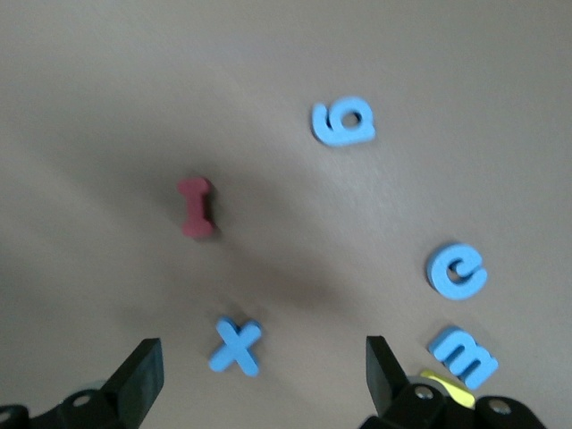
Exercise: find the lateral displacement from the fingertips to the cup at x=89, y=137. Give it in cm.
No cup visible.
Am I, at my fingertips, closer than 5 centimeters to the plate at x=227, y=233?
Not found.
